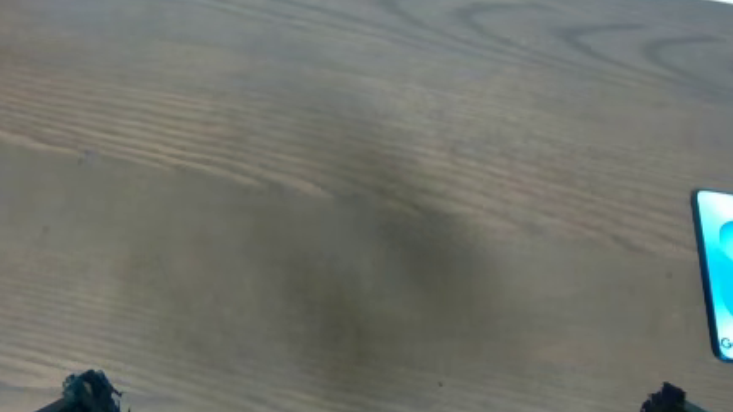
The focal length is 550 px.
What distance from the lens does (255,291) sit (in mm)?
423

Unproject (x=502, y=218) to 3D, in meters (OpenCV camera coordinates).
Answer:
(0.117, 0.011, 0.470)

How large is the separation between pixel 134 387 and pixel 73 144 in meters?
0.22

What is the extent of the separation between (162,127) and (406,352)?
0.29 metres

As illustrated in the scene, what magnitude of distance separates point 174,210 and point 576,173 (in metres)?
0.35

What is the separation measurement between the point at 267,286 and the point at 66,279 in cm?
15.1

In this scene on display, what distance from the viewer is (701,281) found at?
1.485 feet

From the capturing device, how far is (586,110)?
1.765 ft

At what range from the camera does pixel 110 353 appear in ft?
1.29

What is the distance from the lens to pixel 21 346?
1.279 feet

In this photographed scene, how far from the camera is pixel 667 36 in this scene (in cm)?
59.9

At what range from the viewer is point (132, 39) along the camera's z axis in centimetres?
54.2

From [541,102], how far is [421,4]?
17.0 cm

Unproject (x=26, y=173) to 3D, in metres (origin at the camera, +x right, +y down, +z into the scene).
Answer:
(-0.283, -0.027, 0.461)

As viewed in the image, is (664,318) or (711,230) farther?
(711,230)

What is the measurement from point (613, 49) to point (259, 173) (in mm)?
395

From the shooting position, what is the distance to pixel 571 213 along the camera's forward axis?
1.566 feet

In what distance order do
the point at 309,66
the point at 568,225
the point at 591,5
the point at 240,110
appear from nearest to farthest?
the point at 568,225 < the point at 240,110 < the point at 309,66 < the point at 591,5

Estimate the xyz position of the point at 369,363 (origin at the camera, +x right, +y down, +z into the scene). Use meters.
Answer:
(0.002, 0.117, 0.400)

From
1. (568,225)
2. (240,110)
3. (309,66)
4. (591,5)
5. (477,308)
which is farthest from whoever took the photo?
(591,5)

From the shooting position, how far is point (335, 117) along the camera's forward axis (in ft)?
1.68

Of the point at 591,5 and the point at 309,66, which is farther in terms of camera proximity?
the point at 591,5

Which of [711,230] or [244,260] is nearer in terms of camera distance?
[244,260]
